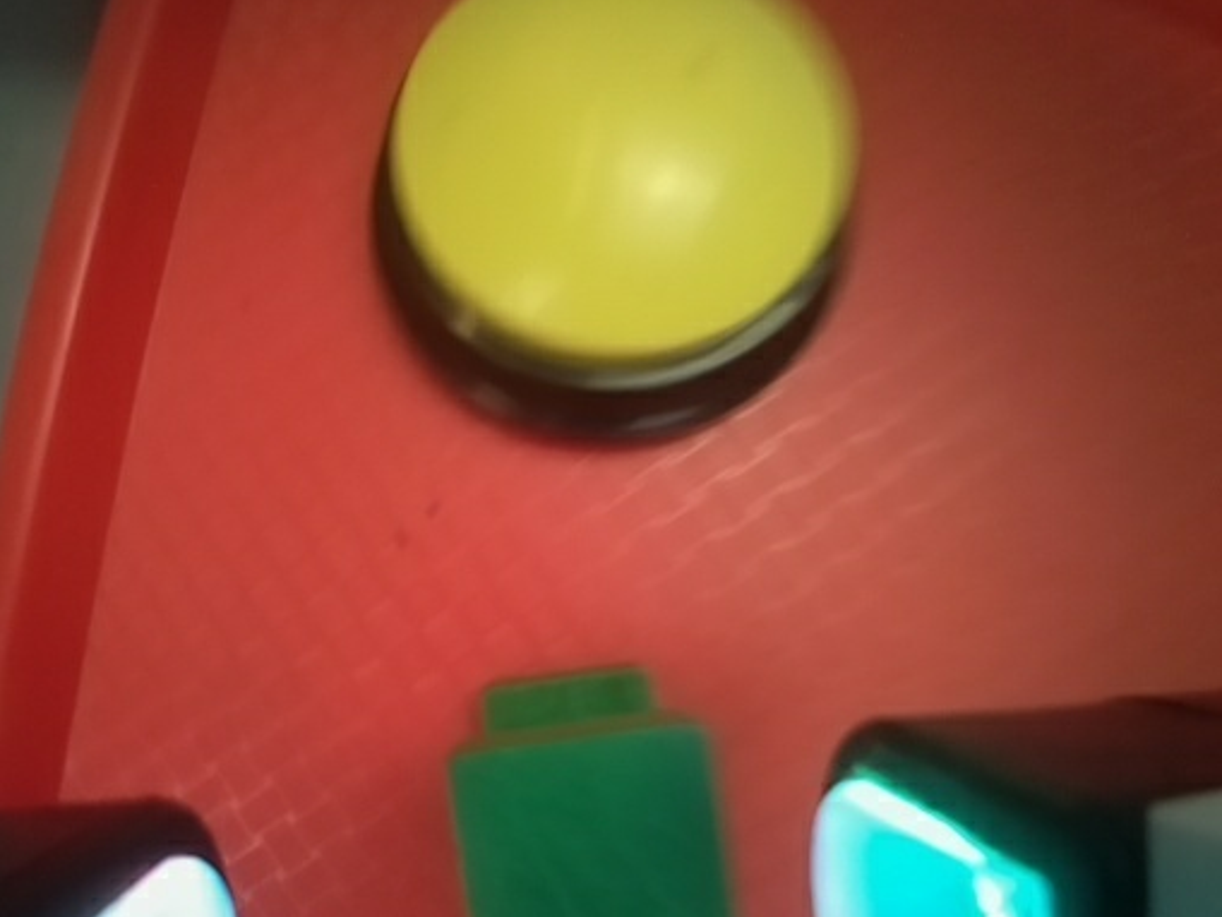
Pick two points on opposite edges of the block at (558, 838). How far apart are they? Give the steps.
True span ≈ 2.8 cm
Opposite edges: (460, 851), (720, 819)
Span in pixels = sqrt((720 - 460)^2 + (851 - 819)^2) = 262 px
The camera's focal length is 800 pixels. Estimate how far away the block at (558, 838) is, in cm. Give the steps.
Depth = focal length * true span / span in pixels = 800 * 2.8 / 262 = 8.5 cm
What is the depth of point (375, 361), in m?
0.15
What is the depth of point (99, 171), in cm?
13.7
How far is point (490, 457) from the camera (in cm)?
14.4
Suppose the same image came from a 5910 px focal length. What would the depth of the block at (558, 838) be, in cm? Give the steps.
Depth = focal length * true span / span in pixels = 5910 * 2.8 / 262 = 63.2 cm
